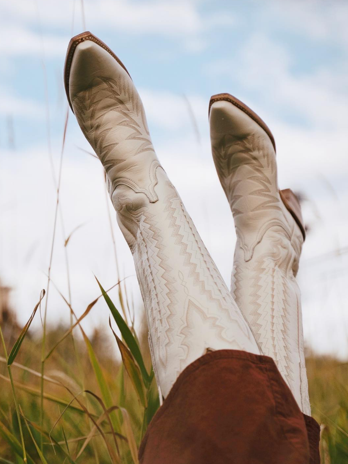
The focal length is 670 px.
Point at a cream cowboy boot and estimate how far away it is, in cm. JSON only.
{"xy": [150, 218], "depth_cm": 104.1}
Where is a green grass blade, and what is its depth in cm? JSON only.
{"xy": [126, 334], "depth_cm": 103.3}
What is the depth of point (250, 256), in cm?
119.7
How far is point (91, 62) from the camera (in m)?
1.151
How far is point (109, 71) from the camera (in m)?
1.174
